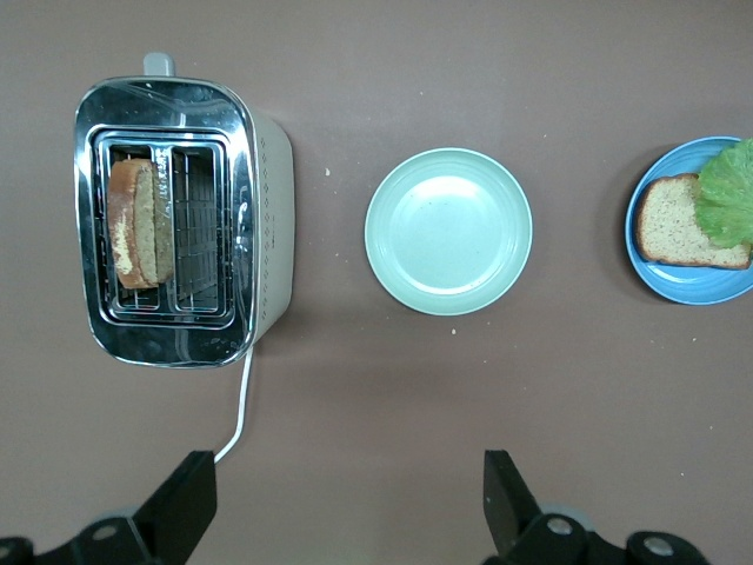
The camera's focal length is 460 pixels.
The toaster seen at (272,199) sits 33 cm from the gripper's fingertips.
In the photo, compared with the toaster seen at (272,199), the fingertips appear lower.
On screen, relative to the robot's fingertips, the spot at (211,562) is lower.
